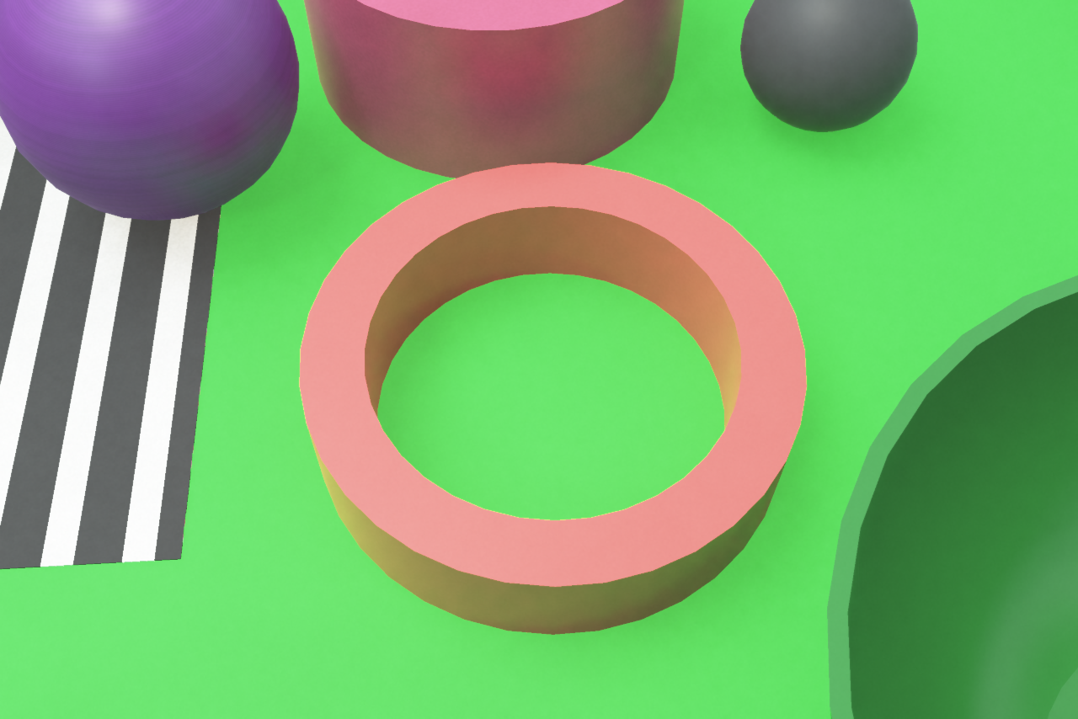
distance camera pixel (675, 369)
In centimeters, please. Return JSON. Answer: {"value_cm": 26.2}
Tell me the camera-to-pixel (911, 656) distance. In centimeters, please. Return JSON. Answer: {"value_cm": 20.4}
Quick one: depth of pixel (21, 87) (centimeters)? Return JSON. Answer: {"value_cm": 23.8}
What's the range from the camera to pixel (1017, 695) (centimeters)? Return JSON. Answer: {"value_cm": 21.6}
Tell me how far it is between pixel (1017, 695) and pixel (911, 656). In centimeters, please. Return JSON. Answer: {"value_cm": 2.8}
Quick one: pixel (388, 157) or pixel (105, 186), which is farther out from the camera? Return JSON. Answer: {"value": "pixel (388, 157)"}
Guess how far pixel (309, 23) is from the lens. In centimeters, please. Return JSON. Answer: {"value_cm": 29.2}
